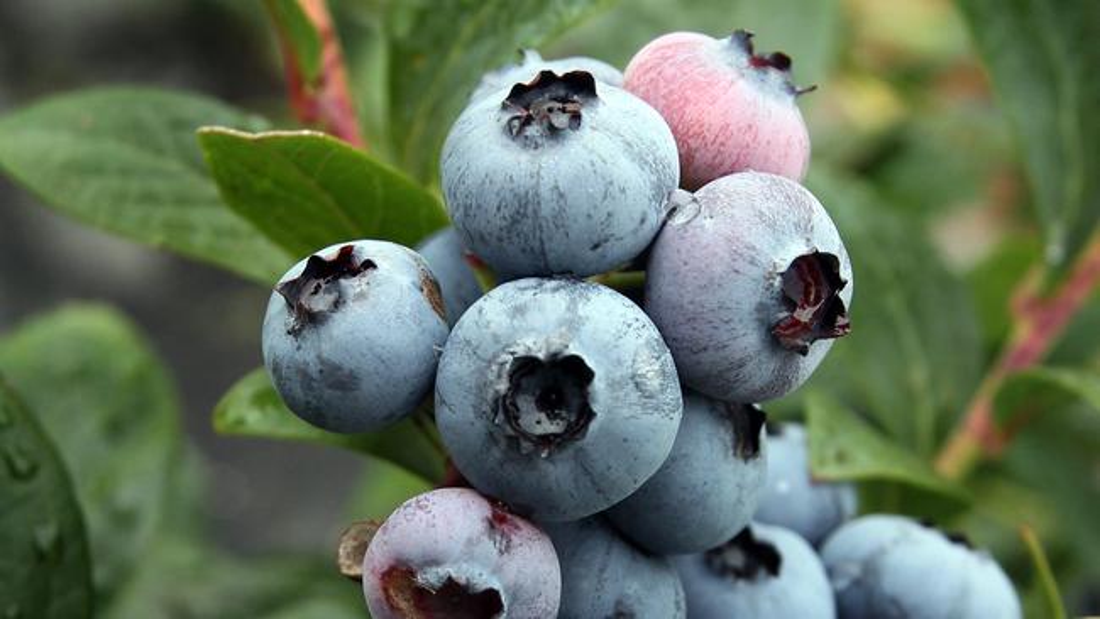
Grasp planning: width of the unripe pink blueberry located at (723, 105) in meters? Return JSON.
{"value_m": 0.013}
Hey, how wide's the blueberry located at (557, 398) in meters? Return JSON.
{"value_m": 0.015}
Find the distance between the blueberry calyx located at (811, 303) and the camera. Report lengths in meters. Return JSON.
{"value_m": 0.127}
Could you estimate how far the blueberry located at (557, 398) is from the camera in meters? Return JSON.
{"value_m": 0.121}
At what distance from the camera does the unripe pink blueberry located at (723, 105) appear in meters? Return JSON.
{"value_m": 0.135}
